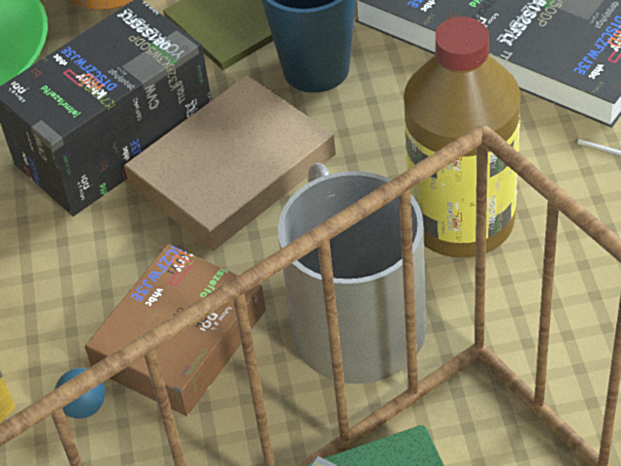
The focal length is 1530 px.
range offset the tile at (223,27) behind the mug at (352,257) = 16.0 centimetres.
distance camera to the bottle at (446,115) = 86.6 centimetres.
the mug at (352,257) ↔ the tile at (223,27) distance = 24.4 centimetres.
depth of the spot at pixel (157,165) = 99.3 centimetres.
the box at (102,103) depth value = 96.2 centimetres.
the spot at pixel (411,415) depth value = 88.3 centimetres.
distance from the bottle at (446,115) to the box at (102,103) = 23.0 centimetres.
